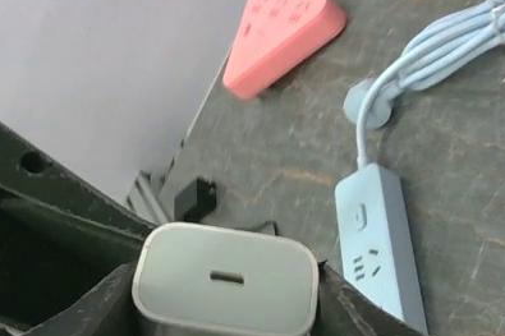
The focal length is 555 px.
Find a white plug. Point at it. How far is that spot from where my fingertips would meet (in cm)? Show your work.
Where the fingertips would meet: pixel (224, 274), depth ≈ 15.0 cm
White plug: pixel (225, 288), depth ≈ 12.8 cm
Forward = object depth - fingertip depth = 12.8 - 15.0 = -2.2 cm
Right of the fingertips ≈ 0.0 cm
Down from the fingertips ≈ 0.1 cm
Straight-line distance = sqrt(forward^2 + right^2 + down^2) = sqrt((-2.2)^2 + 0.0^2 + 0.1^2) = 2.2 cm
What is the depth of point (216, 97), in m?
0.683
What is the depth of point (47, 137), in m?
0.737
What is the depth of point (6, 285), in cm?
18.3
